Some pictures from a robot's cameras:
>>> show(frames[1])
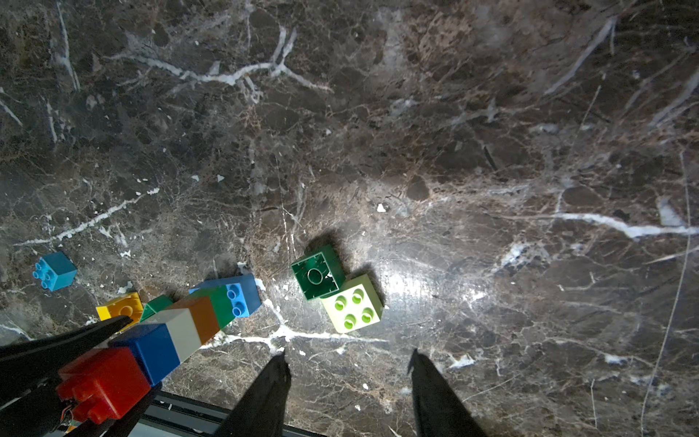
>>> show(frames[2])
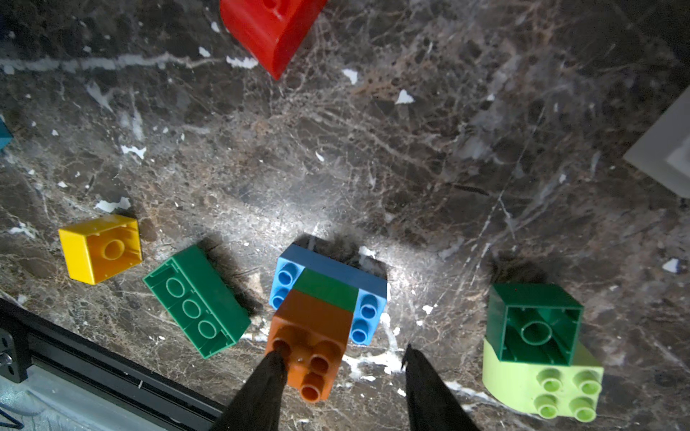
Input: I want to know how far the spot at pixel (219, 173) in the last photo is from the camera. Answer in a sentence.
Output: It's roughly 14.8 centimetres from the lens.
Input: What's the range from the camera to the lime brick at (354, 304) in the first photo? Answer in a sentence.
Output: It's about 19.2 centimetres away.
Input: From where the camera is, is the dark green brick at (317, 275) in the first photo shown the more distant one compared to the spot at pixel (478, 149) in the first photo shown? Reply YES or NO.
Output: YES.
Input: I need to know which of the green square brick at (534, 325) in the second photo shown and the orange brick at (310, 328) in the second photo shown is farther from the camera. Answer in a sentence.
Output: My answer is the green square brick.
